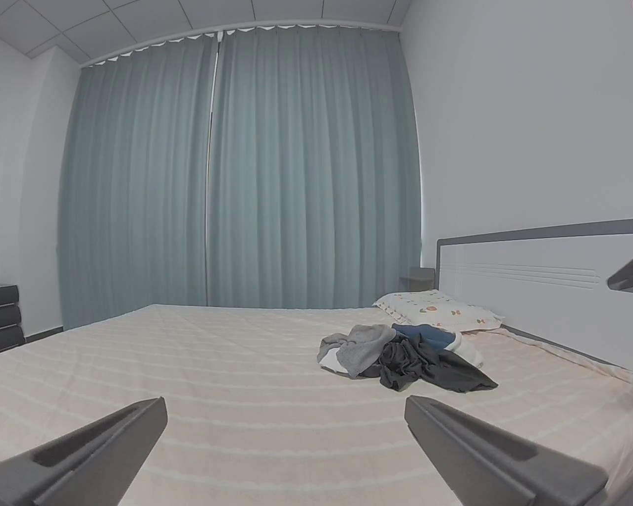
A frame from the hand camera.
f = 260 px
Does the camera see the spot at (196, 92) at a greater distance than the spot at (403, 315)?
Yes

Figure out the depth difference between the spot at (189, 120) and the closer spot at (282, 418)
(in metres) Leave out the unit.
1.43

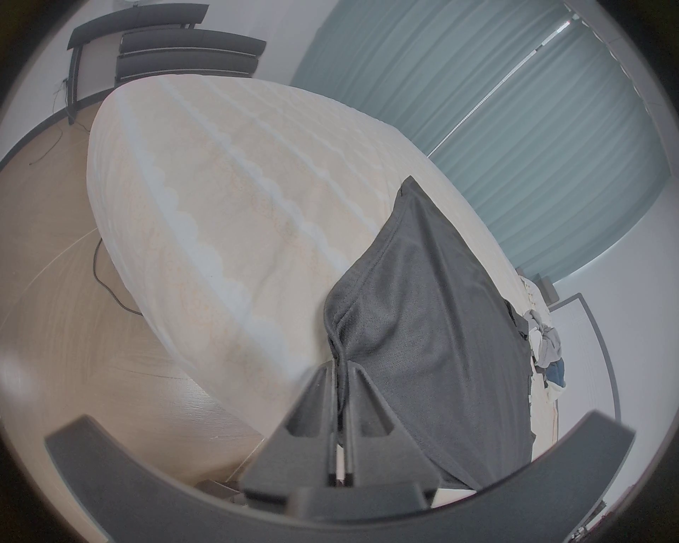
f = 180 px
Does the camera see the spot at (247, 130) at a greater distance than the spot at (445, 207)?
No

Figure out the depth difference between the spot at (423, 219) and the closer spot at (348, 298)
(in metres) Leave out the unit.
0.13

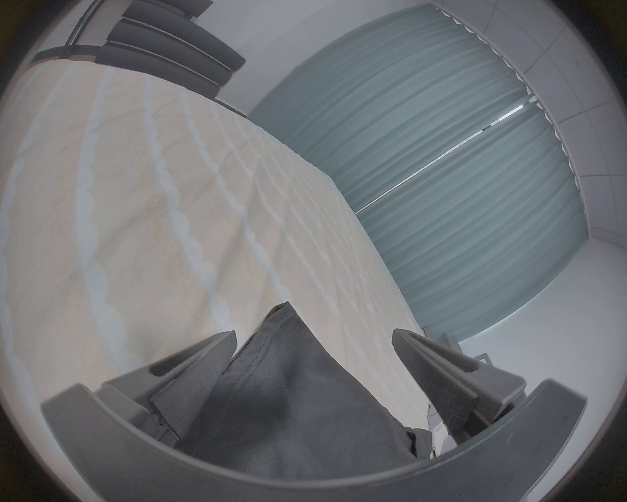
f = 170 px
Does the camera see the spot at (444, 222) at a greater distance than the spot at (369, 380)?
Yes

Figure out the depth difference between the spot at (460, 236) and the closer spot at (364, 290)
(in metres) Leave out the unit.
0.70

